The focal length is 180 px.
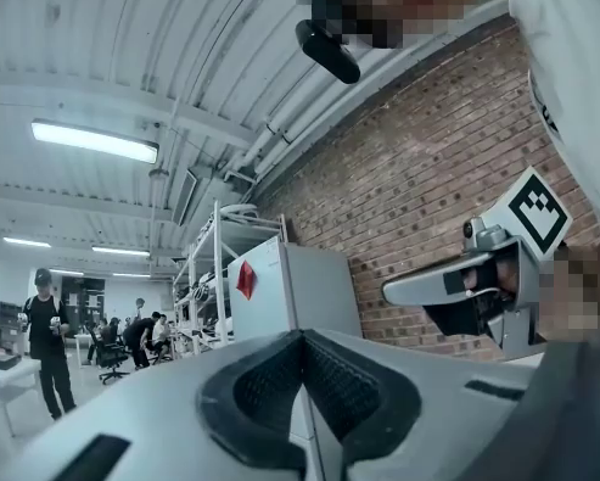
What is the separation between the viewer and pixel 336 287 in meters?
0.951

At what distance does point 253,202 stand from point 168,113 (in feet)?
4.389

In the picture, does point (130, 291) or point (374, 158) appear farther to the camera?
point (130, 291)

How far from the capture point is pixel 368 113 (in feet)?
3.768

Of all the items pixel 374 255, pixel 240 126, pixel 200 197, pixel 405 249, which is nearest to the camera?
pixel 405 249

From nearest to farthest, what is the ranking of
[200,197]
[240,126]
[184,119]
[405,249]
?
[405,249]
[184,119]
[240,126]
[200,197]

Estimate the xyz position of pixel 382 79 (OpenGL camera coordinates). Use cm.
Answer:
(60.3, 116.4, -101.8)

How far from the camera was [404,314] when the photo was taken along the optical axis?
886 millimetres

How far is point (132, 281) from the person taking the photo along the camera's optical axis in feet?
12.078

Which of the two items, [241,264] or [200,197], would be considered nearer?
[241,264]

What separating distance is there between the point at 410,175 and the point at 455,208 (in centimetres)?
30.9

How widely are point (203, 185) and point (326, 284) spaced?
1814 mm

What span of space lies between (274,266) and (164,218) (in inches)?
106.27

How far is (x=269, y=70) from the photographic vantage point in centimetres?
114.9

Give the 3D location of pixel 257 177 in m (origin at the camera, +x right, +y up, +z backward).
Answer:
(-0.436, 0.652, -1.808)

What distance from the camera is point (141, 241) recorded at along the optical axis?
128.16 inches

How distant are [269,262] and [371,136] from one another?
107.5 centimetres

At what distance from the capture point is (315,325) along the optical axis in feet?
2.470

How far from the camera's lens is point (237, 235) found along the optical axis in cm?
150.3

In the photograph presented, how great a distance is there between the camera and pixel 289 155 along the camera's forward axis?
69.97 inches

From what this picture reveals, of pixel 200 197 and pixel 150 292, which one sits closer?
pixel 200 197

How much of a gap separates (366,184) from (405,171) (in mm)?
259

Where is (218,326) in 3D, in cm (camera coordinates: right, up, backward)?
(-59.1, -63.0, -120.0)
